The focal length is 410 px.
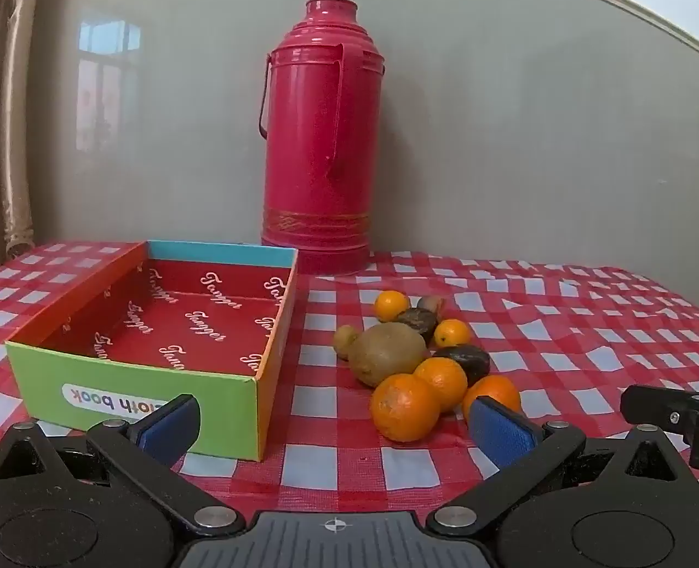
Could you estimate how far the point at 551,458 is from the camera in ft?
0.24

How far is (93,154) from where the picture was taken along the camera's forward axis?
588 mm

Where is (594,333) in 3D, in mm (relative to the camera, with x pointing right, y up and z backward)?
(284, -55, -410)

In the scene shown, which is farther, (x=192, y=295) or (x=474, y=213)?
(x=474, y=213)

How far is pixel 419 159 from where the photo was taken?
62.5 centimetres

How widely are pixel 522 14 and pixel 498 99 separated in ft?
0.57

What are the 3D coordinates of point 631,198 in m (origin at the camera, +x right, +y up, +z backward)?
(0.557, 0.174, -0.655)

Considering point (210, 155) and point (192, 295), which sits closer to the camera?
point (192, 295)

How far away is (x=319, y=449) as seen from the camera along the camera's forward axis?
228mm

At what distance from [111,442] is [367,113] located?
47.0 centimetres

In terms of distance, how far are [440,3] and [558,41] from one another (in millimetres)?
221

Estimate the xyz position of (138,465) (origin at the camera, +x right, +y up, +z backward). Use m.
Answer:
(-0.043, -0.037, -0.069)

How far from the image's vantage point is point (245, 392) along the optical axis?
19.1 cm

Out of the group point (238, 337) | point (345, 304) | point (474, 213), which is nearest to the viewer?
point (238, 337)

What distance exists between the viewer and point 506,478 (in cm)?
6.9

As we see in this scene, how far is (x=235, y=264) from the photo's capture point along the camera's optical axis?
0.41m

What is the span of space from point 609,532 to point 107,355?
0.34 meters

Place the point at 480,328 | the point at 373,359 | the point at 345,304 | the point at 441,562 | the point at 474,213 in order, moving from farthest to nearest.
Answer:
the point at 474,213 → the point at 345,304 → the point at 480,328 → the point at 373,359 → the point at 441,562

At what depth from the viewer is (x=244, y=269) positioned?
414 mm

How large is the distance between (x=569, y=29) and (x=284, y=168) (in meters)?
0.58

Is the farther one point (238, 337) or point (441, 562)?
point (238, 337)

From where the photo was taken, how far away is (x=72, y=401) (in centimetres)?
19.3

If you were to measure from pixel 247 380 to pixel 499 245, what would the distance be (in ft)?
1.92
